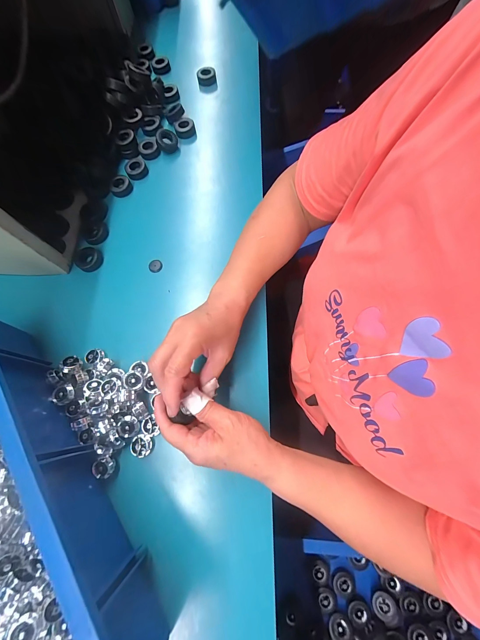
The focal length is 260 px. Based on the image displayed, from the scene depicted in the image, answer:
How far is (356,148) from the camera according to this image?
9.72 inches

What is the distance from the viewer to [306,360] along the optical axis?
41.7cm

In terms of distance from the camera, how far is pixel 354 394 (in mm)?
234

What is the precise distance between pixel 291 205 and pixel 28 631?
528 millimetres

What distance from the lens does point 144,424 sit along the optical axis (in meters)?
0.320

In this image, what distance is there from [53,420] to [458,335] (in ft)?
1.349

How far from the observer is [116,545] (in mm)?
282

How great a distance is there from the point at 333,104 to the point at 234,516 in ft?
4.266

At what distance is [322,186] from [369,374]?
21.0cm

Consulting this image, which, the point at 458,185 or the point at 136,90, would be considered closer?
the point at 458,185

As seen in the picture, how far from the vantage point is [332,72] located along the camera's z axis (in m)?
0.862

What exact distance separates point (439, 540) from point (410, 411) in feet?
0.447

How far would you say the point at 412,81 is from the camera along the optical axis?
0.631ft

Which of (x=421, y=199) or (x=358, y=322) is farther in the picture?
(x=358, y=322)

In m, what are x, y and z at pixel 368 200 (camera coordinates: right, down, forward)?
(0.117, -0.109, 0.236)

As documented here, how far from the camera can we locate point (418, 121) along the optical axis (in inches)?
7.41

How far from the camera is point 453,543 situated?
213mm

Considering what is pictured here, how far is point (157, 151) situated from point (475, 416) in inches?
23.15

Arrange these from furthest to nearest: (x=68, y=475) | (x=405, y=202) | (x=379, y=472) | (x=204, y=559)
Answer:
(x=204, y=559) > (x=68, y=475) > (x=379, y=472) > (x=405, y=202)

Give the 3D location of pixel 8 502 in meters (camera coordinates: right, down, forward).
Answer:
(-0.228, 0.179, 0.254)

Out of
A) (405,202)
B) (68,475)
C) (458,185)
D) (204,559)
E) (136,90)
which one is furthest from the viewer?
(136,90)

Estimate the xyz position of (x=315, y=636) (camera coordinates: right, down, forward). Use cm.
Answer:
(12.6, 53.2, 43.4)
